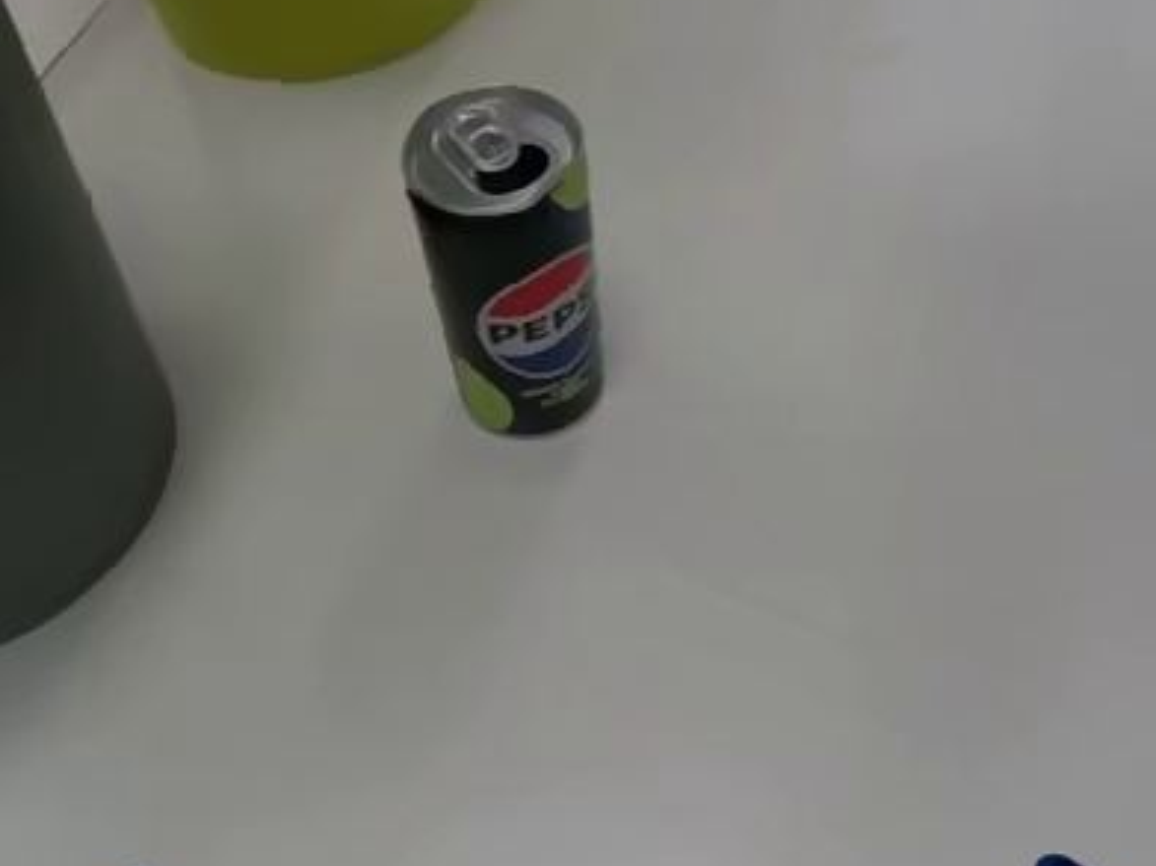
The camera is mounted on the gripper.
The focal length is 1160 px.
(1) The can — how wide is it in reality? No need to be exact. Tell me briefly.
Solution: About 48 mm.
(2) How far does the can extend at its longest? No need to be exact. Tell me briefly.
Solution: 111 mm end to end.
